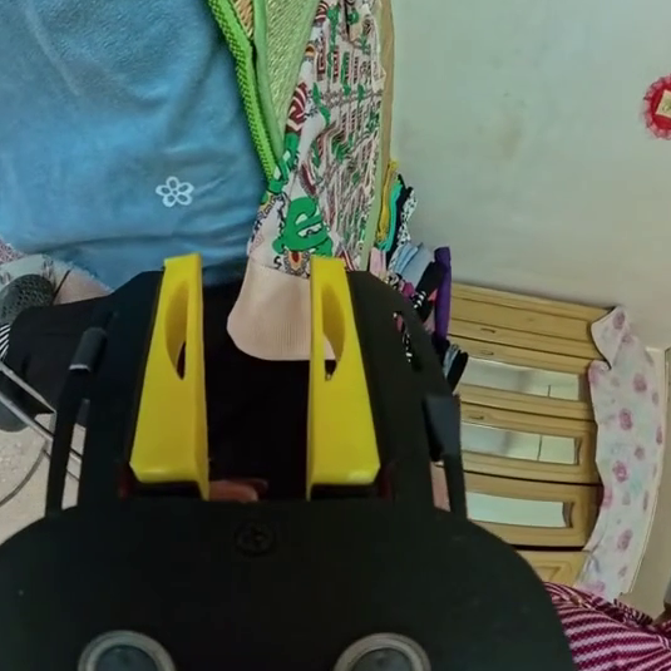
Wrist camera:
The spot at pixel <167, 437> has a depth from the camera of 2.6 inches.
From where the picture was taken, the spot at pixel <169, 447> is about 2.6 inches away.
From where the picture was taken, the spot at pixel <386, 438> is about 3.0 inches away.
